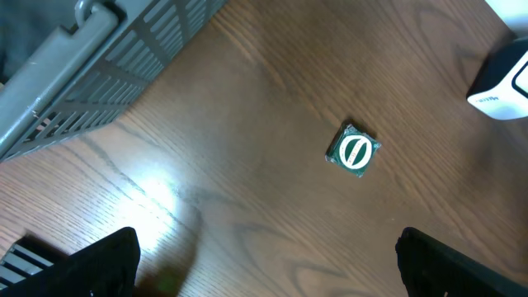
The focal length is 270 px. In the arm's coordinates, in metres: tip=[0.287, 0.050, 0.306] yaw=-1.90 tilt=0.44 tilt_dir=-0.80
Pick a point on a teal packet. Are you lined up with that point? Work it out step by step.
Teal packet: pixel (352, 148)
Spot straight below the gripper: (221, 157)
Gap right in the image ≈ 0.198 m
Gap up in the image ≈ 0.014 m
Image right, in the arm's axes = (cos(yaw), sin(yaw)) = (cos(-1.90), sin(-1.90)) = (-0.323, -0.946)
Image up, in the arm's axes = (-sin(yaw), cos(yaw)) = (0.946, -0.323)
Move = gap right × image right + gap up × image up = 0.198 × (-0.323, -0.946) + 0.014 × (0.946, -0.323) = (-0.051, -0.192) m
Target = tip + move = (0.287, 0.050) + (-0.051, -0.192) = (0.236, -0.142) m
Distance to move = √((-0.051)² + (-0.192)²) = 0.199 m
Lined up (within 0.02 m)? 0.199 ≥ 0.02, so no
